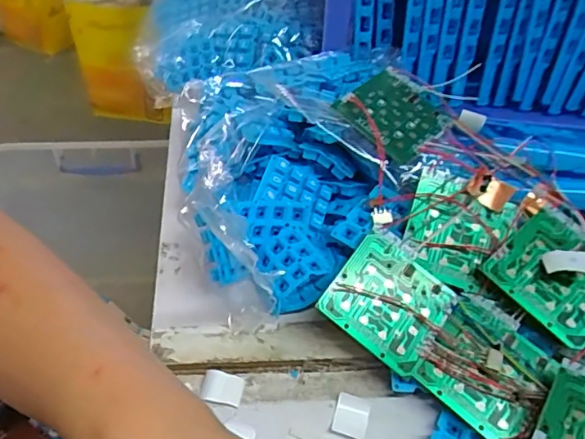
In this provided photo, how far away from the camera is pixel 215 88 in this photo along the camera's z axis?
45.5 centimetres

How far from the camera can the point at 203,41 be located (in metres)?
0.562

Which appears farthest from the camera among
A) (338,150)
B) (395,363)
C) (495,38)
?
(495,38)

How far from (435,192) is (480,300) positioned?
0.077 m

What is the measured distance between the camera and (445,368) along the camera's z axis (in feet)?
1.116

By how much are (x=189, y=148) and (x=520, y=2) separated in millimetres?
328

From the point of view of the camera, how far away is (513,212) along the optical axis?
37.6cm

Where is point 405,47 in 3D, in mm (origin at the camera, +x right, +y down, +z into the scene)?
(109, -169, 523)

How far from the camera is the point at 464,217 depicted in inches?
14.62

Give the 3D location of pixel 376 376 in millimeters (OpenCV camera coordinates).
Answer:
(55, 106, 361)

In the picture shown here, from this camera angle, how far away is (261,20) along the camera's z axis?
552mm

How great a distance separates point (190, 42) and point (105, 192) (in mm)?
678

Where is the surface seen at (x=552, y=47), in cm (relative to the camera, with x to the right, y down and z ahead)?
(24.4, -16.3, 52.1)

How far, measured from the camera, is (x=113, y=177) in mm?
1129

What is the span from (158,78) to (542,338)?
435mm

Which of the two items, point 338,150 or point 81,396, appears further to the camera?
point 338,150

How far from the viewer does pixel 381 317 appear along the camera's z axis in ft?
1.124

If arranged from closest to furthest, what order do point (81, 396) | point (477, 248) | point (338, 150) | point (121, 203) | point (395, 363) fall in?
point (81, 396), point (395, 363), point (477, 248), point (338, 150), point (121, 203)

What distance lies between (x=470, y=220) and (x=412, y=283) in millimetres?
62

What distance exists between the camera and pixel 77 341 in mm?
242

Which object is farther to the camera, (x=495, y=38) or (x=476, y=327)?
(x=495, y=38)

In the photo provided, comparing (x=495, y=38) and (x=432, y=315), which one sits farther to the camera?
(x=495, y=38)

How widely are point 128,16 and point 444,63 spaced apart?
1.106 m
